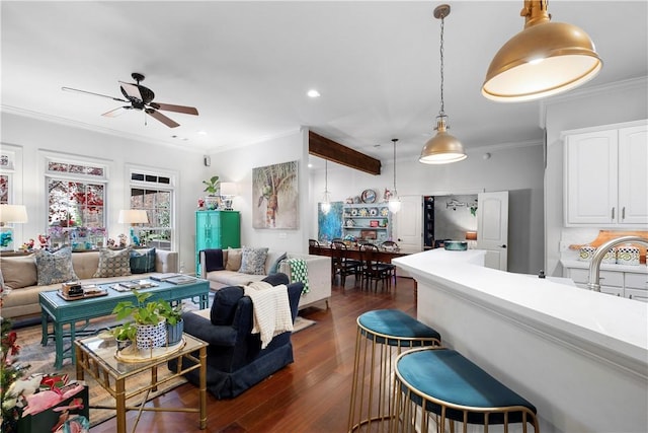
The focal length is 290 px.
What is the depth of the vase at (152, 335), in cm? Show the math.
Opposite edges: (135, 335), (166, 335)
Physical size ≈ 18.7 cm
Apparent size = 166 − 135 = 31 px
Depth = focal length × physical size ÷ apparent size = 290 × 18.7 ÷ 31 = 174.9 cm
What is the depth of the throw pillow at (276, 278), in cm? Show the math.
Opposite edges: (262, 280), (289, 277)
Physical size ≈ 24.2 cm
Apparent size = √((289 − 262)² + (280 − 277)²) = 27 px
Depth = focal length × physical size ÷ apparent size = 290 × 24.2 ÷ 27 = 259.9 cm
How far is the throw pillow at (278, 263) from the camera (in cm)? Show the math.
Opposite edges: (285, 252), (270, 274)
Physical size ≈ 39.0 cm
Apparent size = √((285 − 270)² + (274 − 252)²) = 27 px
Depth = focal length × physical size ÷ apparent size = 290 × 39.0 ÷ 27 = 418.9 cm
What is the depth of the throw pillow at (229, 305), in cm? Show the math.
Opposite edges: (231, 286), (221, 325)
Physical size ≈ 31.2 cm
Apparent size = √((231 − 221)² + (325 − 286)²) = 40 px
Depth = focal length × physical size ÷ apparent size = 290 × 31.2 ÷ 40 = 226.2 cm
